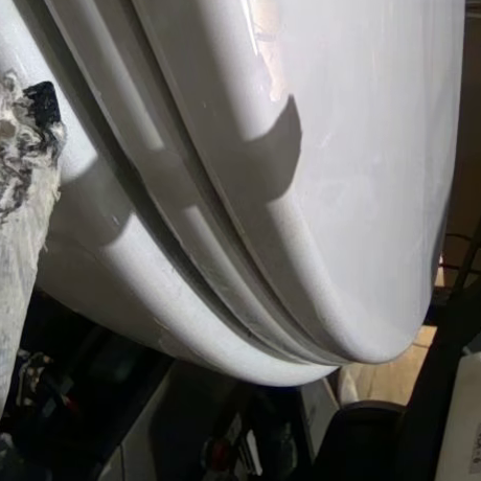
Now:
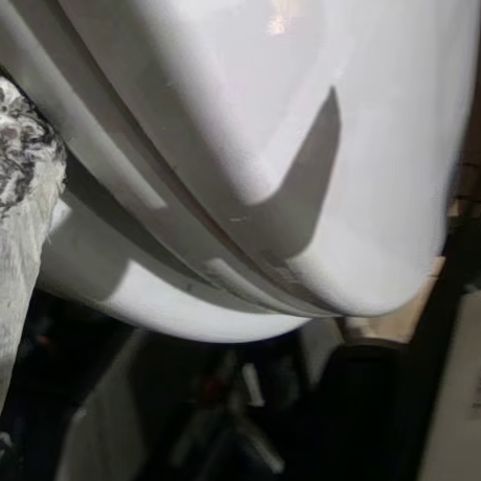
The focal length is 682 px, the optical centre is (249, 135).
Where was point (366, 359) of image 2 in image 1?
[366, 421]
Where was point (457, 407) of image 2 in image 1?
[456, 467]
